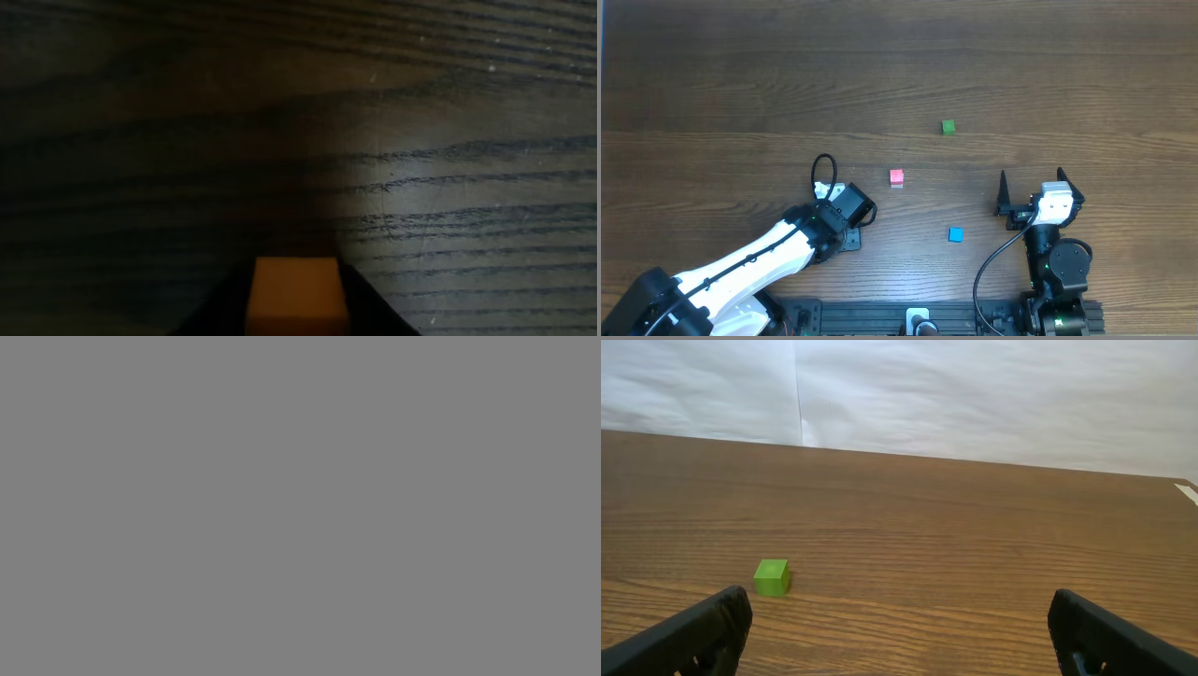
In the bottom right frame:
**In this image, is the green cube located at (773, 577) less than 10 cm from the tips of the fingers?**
No

